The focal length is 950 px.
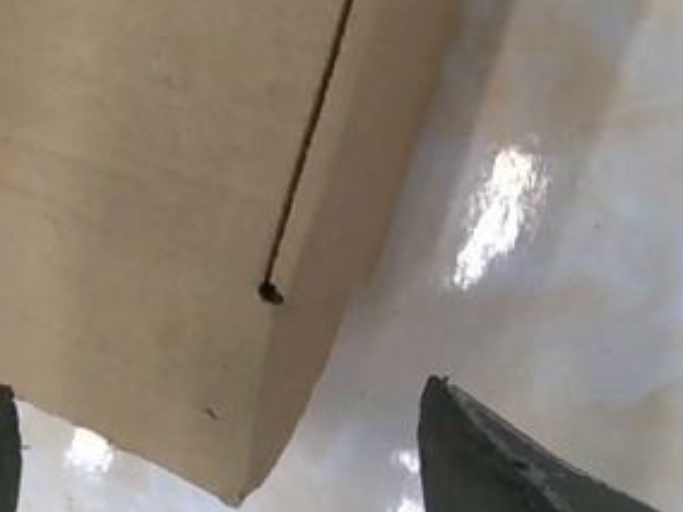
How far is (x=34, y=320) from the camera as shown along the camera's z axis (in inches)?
7.11

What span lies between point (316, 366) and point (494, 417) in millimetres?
68

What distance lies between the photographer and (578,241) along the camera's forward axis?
0.648 feet

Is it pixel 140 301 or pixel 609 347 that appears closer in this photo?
pixel 140 301

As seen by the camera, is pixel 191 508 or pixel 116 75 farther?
pixel 191 508

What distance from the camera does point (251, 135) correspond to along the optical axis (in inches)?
6.42

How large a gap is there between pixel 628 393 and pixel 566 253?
0.101ft

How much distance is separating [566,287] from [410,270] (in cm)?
3.3

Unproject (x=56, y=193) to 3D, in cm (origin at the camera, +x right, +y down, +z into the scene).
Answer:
(-5.5, -1.2, 17.7)

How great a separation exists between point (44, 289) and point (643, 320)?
119mm

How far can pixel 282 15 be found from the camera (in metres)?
0.16

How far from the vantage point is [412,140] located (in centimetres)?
20.2

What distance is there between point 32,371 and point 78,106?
53 mm

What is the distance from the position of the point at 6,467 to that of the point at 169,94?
0.238 feet

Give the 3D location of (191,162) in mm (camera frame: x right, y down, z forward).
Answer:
(-27, -17, 167)

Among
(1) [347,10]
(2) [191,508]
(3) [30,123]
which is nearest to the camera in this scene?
(1) [347,10]

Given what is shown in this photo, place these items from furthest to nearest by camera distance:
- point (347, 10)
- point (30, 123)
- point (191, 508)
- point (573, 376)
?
point (191, 508), point (573, 376), point (30, 123), point (347, 10)

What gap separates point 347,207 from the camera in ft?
0.57

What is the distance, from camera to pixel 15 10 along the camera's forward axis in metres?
0.18

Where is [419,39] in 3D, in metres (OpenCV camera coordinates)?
(0.014, -0.041, 0.181)

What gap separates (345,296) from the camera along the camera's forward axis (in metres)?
0.19

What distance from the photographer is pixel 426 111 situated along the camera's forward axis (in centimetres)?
20.6

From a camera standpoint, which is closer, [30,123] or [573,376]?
[30,123]
